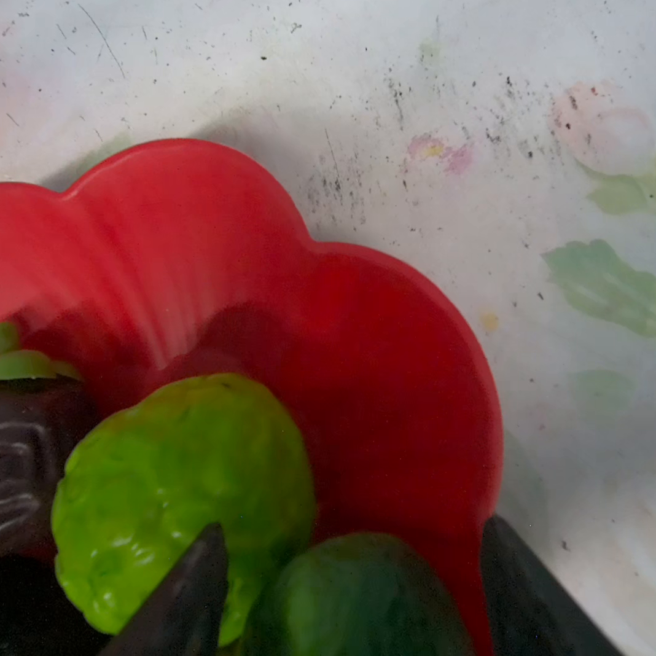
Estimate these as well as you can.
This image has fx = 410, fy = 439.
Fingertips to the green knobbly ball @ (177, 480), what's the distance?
4.6 cm
